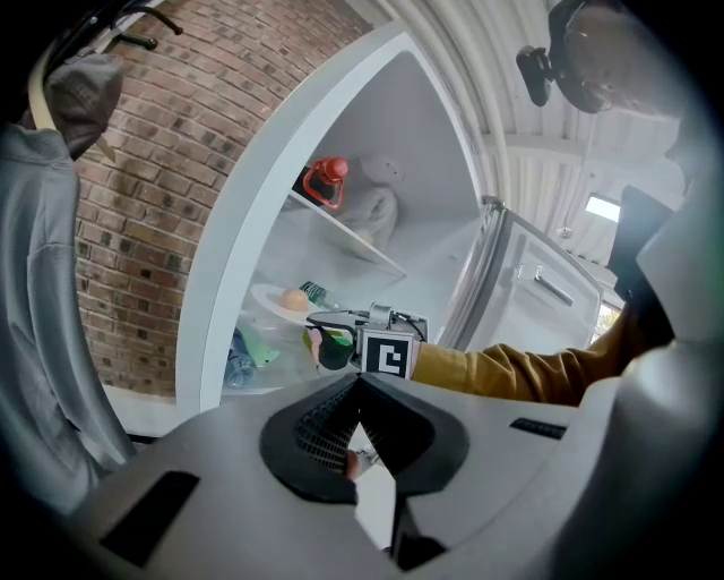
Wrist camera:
The depth of point column 350, row 264 is six hundred seventy millimetres.
Point column 423, row 369 lies at roughly one hundred ninety millimetres from the camera.
Point column 450, row 372 lies at roughly one hundred eighty-three millimetres from the camera.
The distance between the camera and point column 416, row 284 comes out to four hundred sixty-eight millimetres.
Along the camera's viewing axis, point column 336, row 216 is five hundred twenty-two millimetres out.
In this image, the depth of point column 215, row 337 is roughly one hundred millimetres.
The distance from point column 215, row 337 to point column 350, row 264 is five hundred ninety millimetres.
